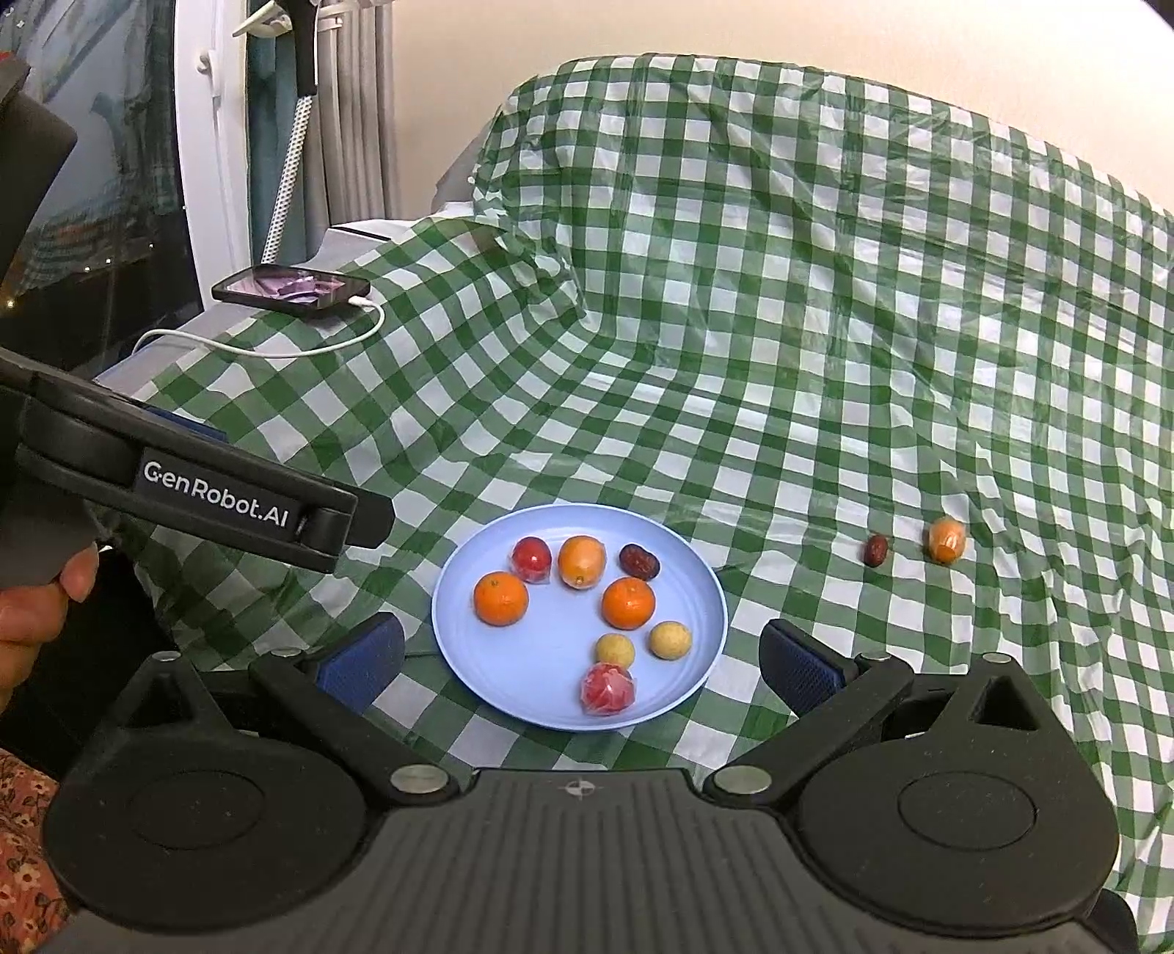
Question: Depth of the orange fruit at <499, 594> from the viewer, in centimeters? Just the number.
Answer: 35.9

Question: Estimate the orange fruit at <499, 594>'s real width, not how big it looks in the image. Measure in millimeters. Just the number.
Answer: 37

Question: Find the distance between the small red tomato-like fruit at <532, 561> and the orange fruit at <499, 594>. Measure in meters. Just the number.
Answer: 0.044

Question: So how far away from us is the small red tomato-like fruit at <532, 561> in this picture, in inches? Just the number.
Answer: 15.5

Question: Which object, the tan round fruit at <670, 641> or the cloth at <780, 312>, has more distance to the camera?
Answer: cloth

